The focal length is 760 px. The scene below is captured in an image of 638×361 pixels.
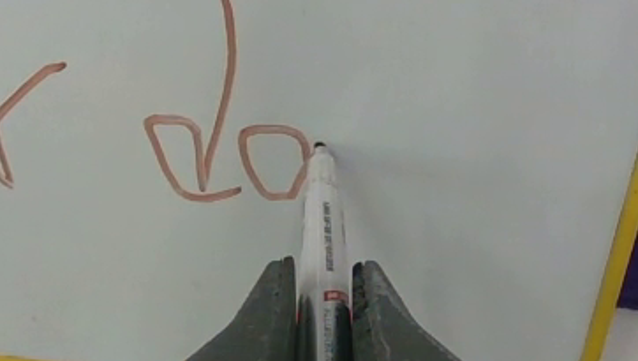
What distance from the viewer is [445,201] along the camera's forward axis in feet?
0.740

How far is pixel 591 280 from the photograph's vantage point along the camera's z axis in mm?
231

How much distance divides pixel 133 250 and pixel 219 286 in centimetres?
3.0

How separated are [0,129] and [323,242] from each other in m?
0.131

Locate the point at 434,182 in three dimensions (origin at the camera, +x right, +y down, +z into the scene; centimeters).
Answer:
(3.4, 0.1, 22.4)

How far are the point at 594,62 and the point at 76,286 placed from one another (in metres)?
0.174

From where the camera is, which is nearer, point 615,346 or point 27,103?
point 27,103

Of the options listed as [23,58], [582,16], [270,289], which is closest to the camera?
[270,289]

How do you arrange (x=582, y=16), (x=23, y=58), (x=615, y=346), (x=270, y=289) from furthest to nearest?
(x=615, y=346) > (x=23, y=58) > (x=582, y=16) > (x=270, y=289)

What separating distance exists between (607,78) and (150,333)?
0.538ft

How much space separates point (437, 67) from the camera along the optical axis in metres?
0.210

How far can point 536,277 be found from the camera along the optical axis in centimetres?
23.2

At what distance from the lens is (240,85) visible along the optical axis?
0.218m

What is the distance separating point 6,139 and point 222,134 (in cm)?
6.8

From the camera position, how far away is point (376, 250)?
23.4cm

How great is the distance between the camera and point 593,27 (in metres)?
0.202

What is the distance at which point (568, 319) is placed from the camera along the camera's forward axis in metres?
0.237

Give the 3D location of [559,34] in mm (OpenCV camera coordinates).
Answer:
(65, -39, 203)

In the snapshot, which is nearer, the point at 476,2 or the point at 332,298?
the point at 332,298

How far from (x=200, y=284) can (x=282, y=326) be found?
14.4 cm

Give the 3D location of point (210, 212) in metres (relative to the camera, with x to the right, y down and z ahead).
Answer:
(-0.033, 0.010, 0.235)

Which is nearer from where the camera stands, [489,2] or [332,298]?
[332,298]

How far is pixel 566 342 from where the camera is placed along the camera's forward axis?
0.789ft
